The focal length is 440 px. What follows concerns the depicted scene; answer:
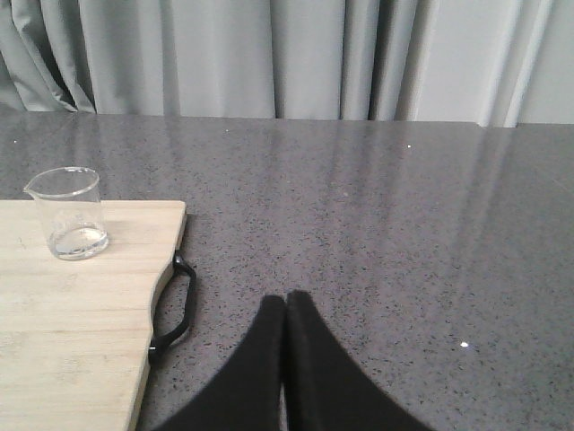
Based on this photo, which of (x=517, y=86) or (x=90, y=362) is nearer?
(x=90, y=362)

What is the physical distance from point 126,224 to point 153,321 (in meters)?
0.115

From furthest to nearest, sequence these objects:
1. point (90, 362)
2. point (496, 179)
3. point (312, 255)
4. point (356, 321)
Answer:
point (496, 179), point (312, 255), point (356, 321), point (90, 362)

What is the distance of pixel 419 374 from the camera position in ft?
0.967

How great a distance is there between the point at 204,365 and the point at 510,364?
0.209 m

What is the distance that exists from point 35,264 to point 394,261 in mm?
301

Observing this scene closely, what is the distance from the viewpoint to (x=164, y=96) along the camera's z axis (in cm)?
74.6

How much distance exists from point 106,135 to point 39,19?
193mm

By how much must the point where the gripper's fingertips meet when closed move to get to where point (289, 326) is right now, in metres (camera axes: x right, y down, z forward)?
(-0.001, -0.006, -0.022)

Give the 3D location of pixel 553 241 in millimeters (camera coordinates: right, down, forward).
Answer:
(266, 35, 446)

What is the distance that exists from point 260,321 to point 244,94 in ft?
2.216

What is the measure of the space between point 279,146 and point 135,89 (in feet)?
0.919

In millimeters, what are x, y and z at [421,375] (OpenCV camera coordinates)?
(87, 113, 294)

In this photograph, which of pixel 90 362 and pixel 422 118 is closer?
pixel 90 362

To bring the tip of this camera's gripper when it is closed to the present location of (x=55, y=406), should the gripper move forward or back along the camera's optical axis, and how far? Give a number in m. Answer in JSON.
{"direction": "forward", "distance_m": 0.131}

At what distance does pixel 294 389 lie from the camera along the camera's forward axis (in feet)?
0.296

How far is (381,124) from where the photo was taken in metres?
0.750

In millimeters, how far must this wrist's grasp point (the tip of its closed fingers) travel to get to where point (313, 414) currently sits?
51

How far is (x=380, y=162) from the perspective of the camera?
1.992ft

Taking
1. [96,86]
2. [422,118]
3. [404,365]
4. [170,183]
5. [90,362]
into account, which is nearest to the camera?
[90,362]

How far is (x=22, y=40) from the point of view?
0.650m

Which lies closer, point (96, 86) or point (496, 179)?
point (496, 179)

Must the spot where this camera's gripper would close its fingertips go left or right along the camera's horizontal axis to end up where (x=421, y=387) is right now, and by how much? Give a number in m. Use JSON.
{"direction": "right", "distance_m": 0.085}

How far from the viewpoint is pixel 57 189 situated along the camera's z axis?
13.33 inches

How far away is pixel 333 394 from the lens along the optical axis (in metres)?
0.071

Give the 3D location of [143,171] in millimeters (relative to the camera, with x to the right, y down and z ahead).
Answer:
(-183, -43, 549)

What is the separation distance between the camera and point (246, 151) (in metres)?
0.623
